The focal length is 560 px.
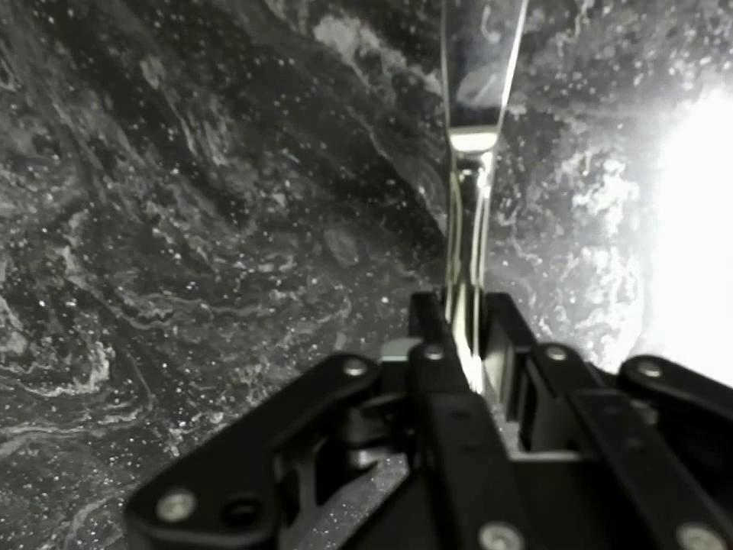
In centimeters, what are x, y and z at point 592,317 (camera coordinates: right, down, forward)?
(8.0, 1.5, 19.9)

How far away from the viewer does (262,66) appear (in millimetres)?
172

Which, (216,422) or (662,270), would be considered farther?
(216,422)

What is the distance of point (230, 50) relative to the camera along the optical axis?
17.0 centimetres

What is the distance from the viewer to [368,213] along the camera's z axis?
0.617ft

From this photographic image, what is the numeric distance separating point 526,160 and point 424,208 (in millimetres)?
36

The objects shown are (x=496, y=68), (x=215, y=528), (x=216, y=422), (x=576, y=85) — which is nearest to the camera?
(x=215, y=528)

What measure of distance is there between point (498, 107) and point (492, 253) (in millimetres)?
56

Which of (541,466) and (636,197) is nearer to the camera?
(541,466)

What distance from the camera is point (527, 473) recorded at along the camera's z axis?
0.09 meters

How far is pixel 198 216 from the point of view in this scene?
19.1 cm

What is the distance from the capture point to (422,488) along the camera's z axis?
3.50 inches

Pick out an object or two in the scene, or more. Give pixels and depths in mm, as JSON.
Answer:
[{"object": "shiny metal knife", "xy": [481, 64], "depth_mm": 147}]

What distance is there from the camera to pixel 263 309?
20.4 centimetres

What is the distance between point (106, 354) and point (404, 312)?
0.377ft

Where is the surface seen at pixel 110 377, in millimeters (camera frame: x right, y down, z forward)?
(-100, 40, 218)

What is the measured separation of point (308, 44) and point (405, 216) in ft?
0.20

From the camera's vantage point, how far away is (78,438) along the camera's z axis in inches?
9.04
